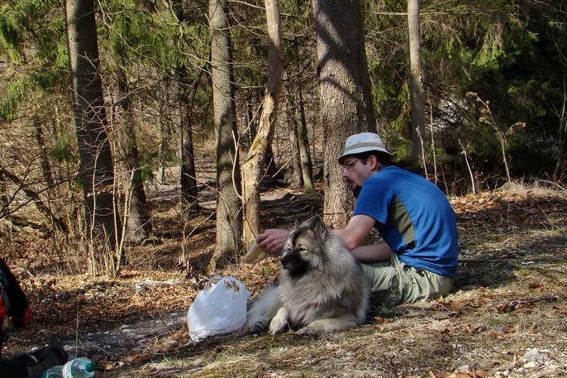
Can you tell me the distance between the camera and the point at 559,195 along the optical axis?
11.4 metres

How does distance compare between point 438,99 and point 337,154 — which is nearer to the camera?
point 337,154

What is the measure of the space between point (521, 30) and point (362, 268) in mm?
13020

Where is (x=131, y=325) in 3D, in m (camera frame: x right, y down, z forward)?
(-1.92, 1.73, 6.62)

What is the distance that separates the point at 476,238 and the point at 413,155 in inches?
142

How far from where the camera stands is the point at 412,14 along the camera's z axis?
10.3 meters

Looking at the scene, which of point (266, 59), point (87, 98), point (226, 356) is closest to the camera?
point (226, 356)

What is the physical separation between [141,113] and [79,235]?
3047 millimetres

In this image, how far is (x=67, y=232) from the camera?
1043 cm

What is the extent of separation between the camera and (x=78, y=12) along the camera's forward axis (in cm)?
1073

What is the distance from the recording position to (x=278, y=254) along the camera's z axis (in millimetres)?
5140

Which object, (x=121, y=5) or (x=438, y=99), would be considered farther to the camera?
(x=438, y=99)

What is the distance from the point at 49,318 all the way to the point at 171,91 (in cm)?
755

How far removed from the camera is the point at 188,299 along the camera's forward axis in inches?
306

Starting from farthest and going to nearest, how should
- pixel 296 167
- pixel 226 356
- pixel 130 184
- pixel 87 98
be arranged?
pixel 296 167 → pixel 87 98 → pixel 130 184 → pixel 226 356

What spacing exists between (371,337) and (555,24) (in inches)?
622

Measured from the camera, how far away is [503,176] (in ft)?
52.5

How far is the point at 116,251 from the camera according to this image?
30.0ft

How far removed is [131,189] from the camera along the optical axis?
28.9 feet

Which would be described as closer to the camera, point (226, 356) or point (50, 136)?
point (226, 356)

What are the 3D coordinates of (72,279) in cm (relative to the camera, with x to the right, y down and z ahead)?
(-357, 152, 880)

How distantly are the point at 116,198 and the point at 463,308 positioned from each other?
709cm

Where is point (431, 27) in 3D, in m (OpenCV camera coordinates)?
(3.71, -4.06, 13.61)
